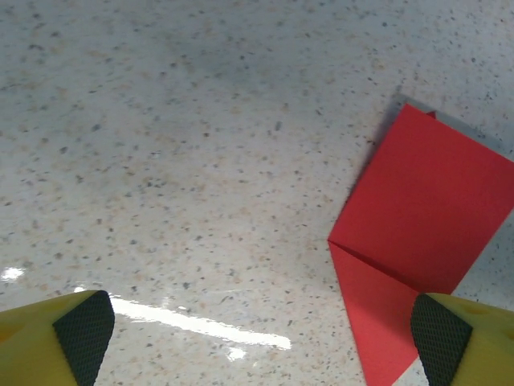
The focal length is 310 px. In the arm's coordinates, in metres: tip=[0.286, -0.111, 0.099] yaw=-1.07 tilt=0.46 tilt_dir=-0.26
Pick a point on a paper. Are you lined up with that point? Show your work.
Paper: at (426, 201)
Spot straight below the gripper: (211, 230)
Error right in the image ≈ 0.135 m
Error up in the image ≈ 0.012 m
Image right, in the arm's axes = (cos(yaw), sin(yaw)) = (cos(-1.07), sin(-1.07)) = (0.480, -0.877)
Image up, in the arm's axes = (-sin(yaw), cos(yaw)) = (0.877, 0.480)
Move = error right × image right + error up × image up = 0.135 × (0.480, -0.877) + 0.012 × (0.877, 0.480) = (0.075, -0.113) m
Goal = tip + move = (0.286, -0.111) + (0.075, -0.113) = (0.361, -0.224) m
Distance to move = √(0.075² + (-0.113)²) = 0.136 m
Lined up (within 0.02 m)? 0.136 ≥ 0.02, so no
